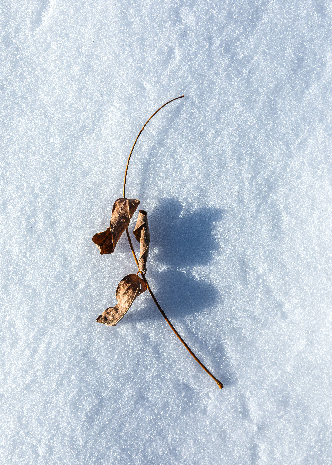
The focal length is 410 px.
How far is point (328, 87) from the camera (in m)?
0.291
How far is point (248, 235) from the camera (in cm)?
28.1
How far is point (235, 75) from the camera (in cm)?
29.0
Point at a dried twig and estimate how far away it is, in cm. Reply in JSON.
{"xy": [142, 272], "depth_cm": 27.0}
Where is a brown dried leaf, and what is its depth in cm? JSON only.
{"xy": [142, 238], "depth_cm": 26.6}
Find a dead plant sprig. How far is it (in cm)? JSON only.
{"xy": [143, 237], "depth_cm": 26.6}
